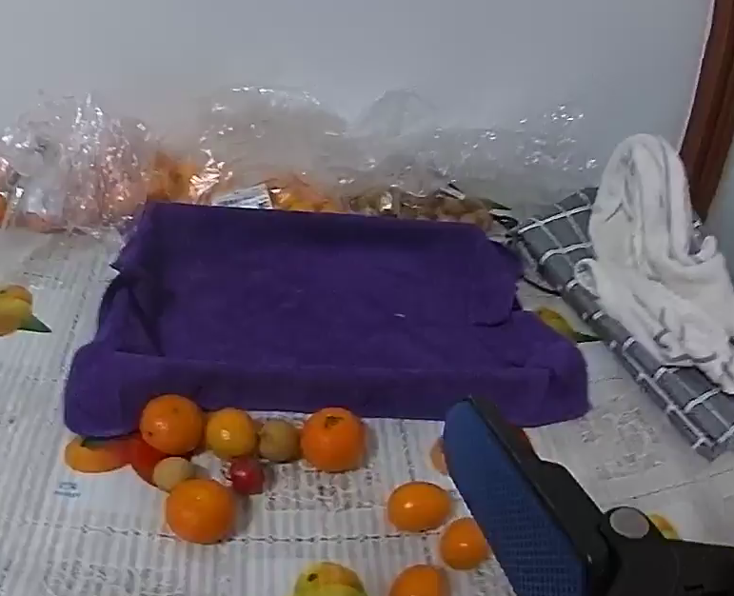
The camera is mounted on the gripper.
the spot at (557,130) camera distance: 60.1 cm
more distant: the spot at (694,372) or the spot at (393,20): the spot at (393,20)
estimated 3D distance, the spot at (480,440) to the spot at (146,527): 27.0 cm
deeper of the spot at (146,527) and the spot at (180,309): the spot at (180,309)
